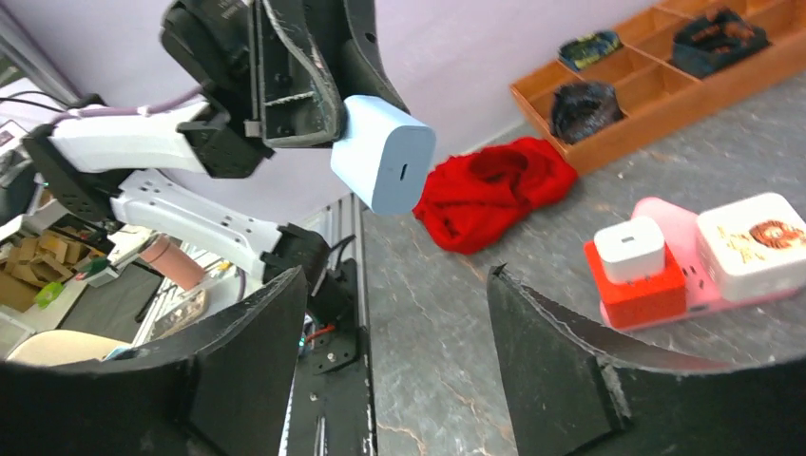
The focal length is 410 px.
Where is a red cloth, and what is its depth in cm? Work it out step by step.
Pixel: (493, 184)
Opposite edges: (426, 228), (553, 148)
Span in pixels = sqrt((553 - 426)**2 + (228 - 148)**2) = 150 px
Physical span ~ 20.8 cm
Depth = focal length * physical span / span in pixels = 410 * 20.8 / 150 = 56.9 cm
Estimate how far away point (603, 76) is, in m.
0.636
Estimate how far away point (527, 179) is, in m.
0.527
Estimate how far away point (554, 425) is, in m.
0.086
